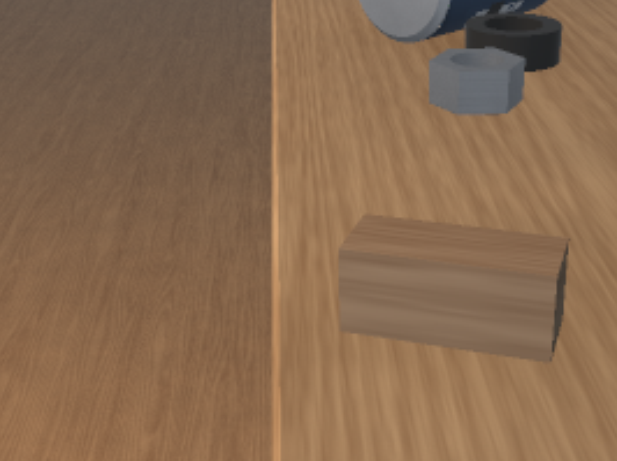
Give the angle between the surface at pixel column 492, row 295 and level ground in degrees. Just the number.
90
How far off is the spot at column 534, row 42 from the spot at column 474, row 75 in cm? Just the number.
7.8
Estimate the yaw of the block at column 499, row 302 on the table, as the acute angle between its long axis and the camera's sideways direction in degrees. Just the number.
20
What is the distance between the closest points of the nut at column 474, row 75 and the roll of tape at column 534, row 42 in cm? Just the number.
3.1
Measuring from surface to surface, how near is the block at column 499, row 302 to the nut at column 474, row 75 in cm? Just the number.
17.3
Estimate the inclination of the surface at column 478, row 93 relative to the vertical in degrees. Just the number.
0
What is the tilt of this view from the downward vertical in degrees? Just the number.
65
